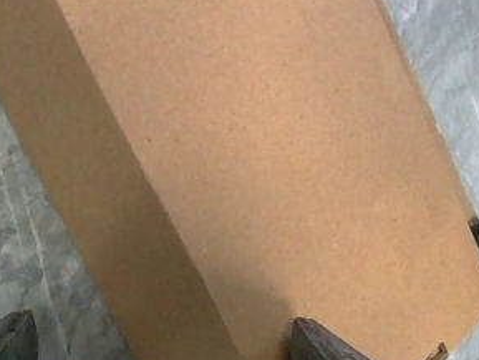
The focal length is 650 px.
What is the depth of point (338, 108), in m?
0.166
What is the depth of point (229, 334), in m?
0.143
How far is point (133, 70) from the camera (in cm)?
13.7
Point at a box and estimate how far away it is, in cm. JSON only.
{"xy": [174, 20], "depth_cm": 14.3}
